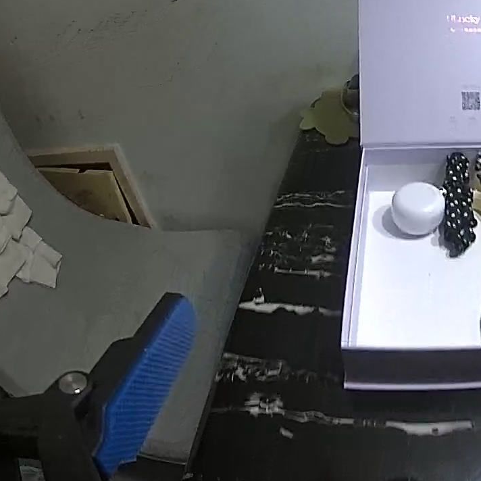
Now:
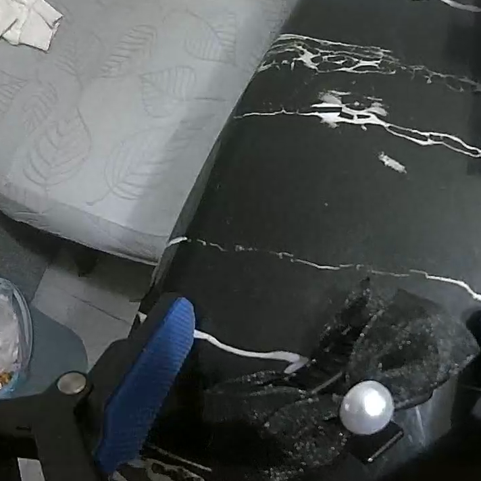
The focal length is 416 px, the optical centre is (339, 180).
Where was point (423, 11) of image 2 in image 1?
[306, 323]
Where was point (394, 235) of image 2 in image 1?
[289, 469]
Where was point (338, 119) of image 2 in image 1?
[258, 411]
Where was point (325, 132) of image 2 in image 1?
[252, 420]
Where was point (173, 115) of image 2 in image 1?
hidden
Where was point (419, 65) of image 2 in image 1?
[301, 369]
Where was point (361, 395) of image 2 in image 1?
out of view
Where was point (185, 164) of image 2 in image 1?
[184, 387]
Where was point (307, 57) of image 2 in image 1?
[240, 371]
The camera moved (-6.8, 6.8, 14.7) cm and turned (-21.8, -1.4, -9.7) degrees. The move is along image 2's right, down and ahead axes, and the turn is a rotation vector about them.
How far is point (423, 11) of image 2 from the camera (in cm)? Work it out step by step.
Match in image 1: (306, 323)
Lens distortion: too large to triangulate
Estimated depth ~ 19.4 cm
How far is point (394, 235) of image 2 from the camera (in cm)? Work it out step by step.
Match in image 1: (289, 469)
Lens distortion: too large to triangulate
Estimated depth ~ 13.3 cm
